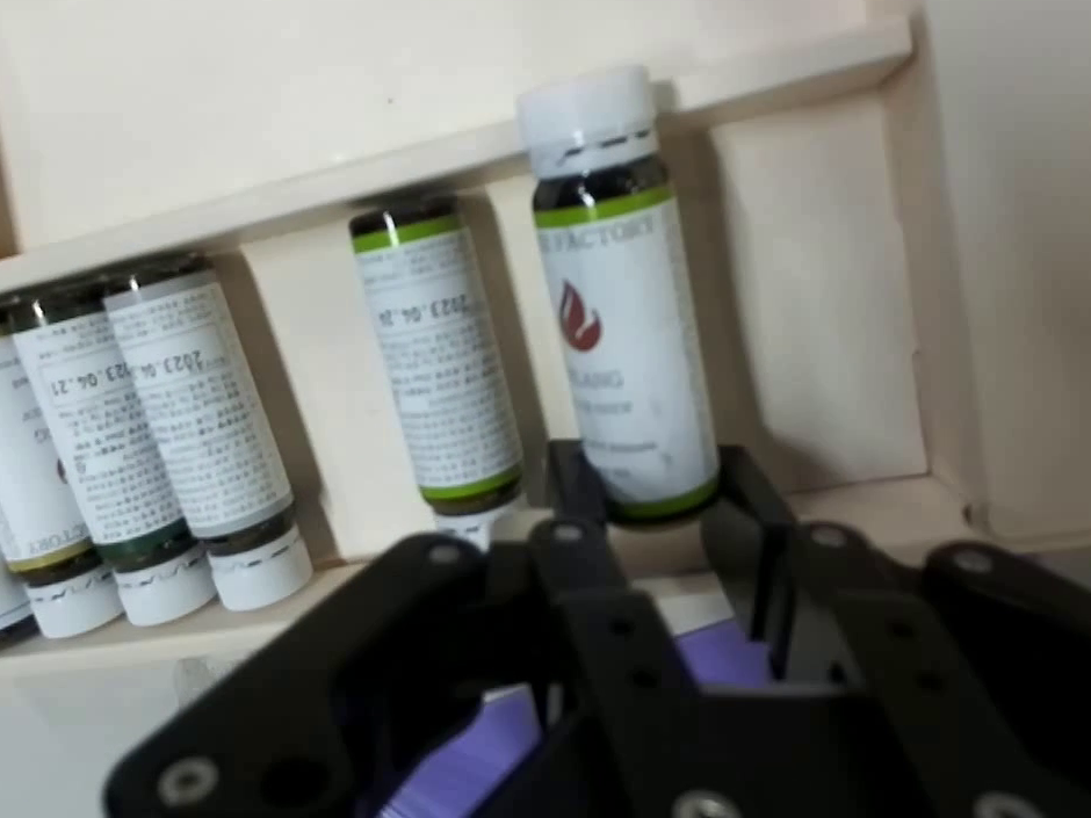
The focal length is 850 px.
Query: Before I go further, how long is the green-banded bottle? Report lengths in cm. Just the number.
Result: 7.7
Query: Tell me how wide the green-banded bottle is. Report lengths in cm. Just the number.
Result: 2.4
